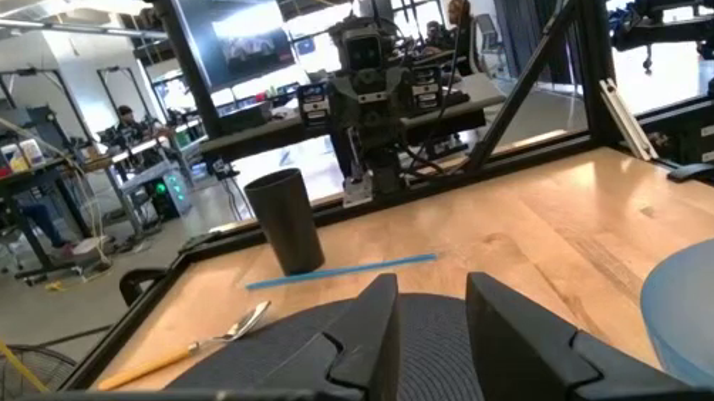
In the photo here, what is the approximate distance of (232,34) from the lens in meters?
1.30

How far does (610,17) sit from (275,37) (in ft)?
3.60

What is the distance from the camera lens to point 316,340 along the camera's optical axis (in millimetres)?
72

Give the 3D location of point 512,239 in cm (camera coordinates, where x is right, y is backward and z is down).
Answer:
(18.1, -52.5, 4.5)

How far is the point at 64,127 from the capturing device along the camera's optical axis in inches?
197.77

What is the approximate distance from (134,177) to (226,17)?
3914mm

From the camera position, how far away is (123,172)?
4.79 meters

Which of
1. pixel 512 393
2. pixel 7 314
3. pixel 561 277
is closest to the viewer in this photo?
pixel 512 393

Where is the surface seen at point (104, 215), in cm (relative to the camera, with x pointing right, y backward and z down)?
(-250.6, -471.7, 15.0)

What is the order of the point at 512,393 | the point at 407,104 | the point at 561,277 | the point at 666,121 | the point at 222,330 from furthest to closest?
the point at 666,121 → the point at 407,104 → the point at 222,330 → the point at 561,277 → the point at 512,393

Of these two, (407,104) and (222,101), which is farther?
(222,101)

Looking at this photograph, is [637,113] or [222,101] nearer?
[637,113]

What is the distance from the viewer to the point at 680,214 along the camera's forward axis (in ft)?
1.52

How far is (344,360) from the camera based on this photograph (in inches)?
2.56

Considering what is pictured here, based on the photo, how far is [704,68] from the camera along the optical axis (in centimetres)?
73.3

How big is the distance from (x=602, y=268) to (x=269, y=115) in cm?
98.2

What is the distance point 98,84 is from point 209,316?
552.1 cm

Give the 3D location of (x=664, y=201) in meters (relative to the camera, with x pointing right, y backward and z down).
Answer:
(0.350, -0.500, 0.001)

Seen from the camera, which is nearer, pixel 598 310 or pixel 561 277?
pixel 598 310

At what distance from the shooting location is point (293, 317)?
0.51m

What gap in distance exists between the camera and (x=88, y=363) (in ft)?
1.72

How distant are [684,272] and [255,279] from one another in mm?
511

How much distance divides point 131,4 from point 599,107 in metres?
5.53
